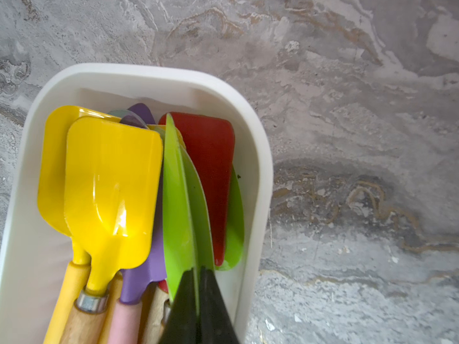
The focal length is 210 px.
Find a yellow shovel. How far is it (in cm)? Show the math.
Location: (114, 154)
Opposite edges: (102, 323), (116, 123)
Size in pixels = sqrt((116 - 102)^2 + (323 - 123)^2) = 200 px
True size ≈ 10.7 cm
Depth = focal length * true size / size in pixels = 210 * 10.7 / 200 = 11.2 cm
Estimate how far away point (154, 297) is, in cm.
13.1
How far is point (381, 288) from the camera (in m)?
0.13
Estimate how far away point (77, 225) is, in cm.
11.4
